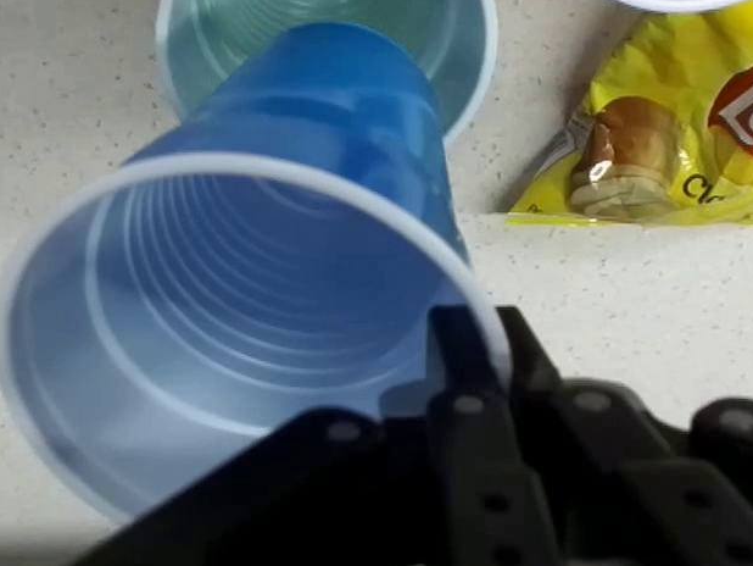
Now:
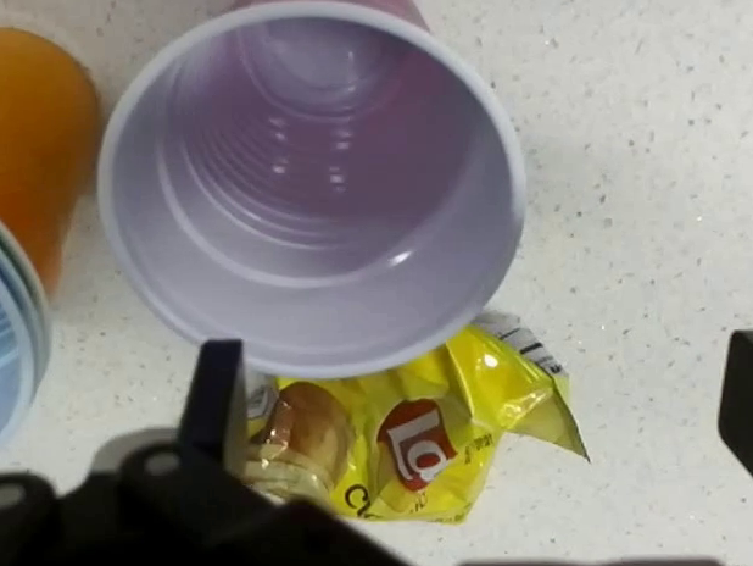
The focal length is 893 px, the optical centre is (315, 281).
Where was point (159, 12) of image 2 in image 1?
out of view
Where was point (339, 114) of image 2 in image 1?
out of view
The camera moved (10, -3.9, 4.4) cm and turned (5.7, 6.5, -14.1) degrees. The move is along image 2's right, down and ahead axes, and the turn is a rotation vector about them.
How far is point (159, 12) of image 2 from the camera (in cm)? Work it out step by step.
Same point in image 1: out of view, so can't triangulate
Estimated depth ≈ 28.6 cm
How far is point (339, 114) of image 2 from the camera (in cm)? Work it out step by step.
Same point in image 1: out of view, so can't triangulate
Estimated depth ≈ 29.0 cm
